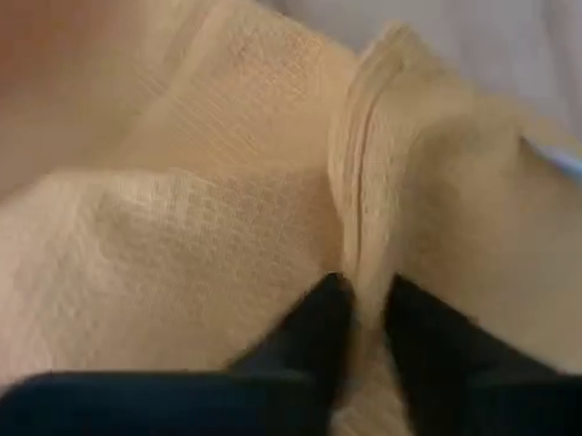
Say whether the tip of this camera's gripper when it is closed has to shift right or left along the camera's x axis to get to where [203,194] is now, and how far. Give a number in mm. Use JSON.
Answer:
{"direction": "left", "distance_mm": 47}

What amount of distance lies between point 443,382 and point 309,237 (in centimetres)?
6.7

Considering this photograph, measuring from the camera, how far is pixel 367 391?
101 mm

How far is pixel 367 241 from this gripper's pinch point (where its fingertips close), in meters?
0.01

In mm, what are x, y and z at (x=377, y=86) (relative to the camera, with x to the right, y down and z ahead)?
(29, -43, 127)

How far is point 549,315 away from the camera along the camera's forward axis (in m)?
0.13

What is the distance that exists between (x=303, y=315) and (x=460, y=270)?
0.07 m

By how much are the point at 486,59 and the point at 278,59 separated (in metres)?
0.08

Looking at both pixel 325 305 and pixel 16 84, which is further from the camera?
pixel 16 84

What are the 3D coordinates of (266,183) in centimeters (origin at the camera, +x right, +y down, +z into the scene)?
(-0.7, -1.1, 12.4)

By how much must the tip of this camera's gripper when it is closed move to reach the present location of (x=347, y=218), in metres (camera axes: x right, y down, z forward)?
(-0.003, -0.020, 0.008)

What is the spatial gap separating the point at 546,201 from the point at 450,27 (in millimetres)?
78

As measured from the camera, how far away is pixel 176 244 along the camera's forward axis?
121 millimetres

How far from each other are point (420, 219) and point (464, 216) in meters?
0.02

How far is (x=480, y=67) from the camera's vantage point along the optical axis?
148 millimetres

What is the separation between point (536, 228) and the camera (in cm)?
13.0

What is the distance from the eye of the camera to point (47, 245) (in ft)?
0.41

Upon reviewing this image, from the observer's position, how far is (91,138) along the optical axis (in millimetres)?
157

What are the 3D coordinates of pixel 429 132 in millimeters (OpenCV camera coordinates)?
(44, -27, 121)

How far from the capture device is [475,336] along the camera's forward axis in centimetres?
6.6

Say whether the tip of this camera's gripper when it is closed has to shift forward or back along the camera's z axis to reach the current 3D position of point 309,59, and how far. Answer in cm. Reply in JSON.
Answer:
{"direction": "forward", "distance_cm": 4.0}

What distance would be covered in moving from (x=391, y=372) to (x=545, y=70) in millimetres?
132

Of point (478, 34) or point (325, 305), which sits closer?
point (325, 305)

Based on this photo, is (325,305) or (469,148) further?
(469,148)

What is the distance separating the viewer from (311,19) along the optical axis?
155mm
